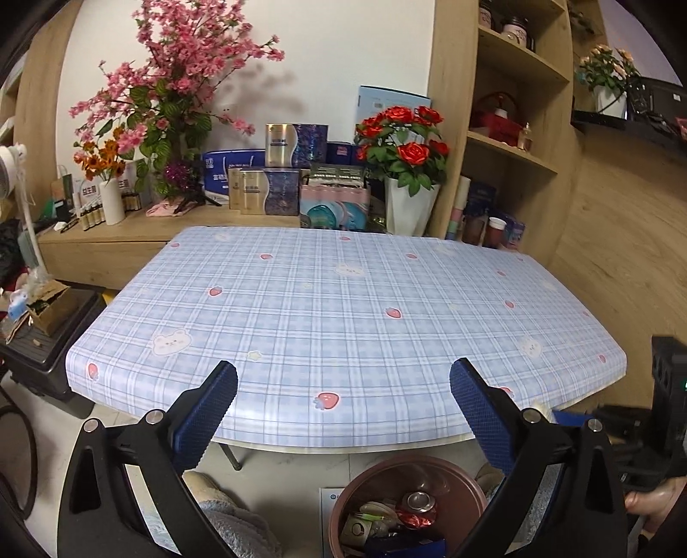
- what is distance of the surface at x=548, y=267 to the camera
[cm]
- 82.8 cm.
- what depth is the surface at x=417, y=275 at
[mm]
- 569 mm.
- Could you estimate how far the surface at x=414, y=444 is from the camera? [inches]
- 10.6 in.
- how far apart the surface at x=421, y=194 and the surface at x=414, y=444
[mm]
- 657 mm.
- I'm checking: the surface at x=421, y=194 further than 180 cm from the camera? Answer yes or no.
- No.
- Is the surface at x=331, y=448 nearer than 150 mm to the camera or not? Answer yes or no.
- No.
